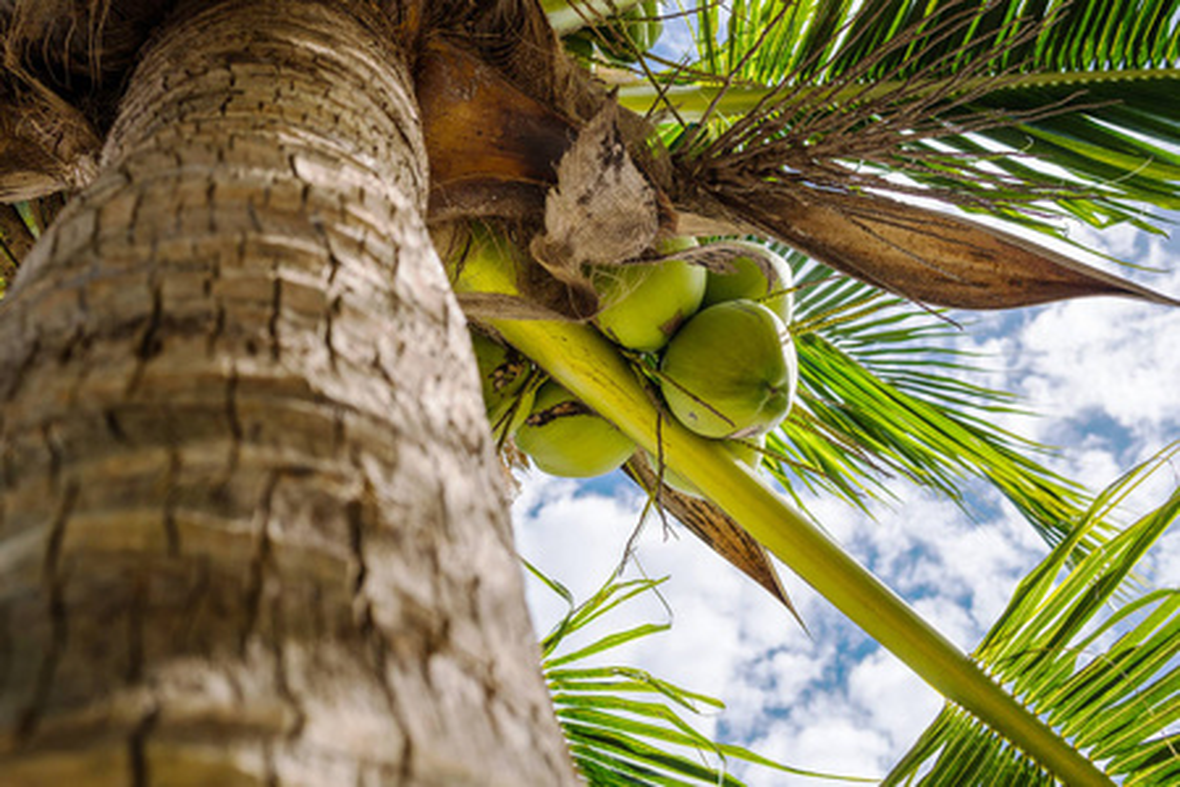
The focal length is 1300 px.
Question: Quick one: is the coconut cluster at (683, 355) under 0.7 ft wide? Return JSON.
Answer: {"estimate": false}

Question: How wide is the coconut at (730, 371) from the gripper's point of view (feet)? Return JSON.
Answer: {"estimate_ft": 0.6}

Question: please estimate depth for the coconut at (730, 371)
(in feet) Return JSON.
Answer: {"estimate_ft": 6.2}

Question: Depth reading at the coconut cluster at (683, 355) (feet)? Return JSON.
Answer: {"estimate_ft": 6.4}

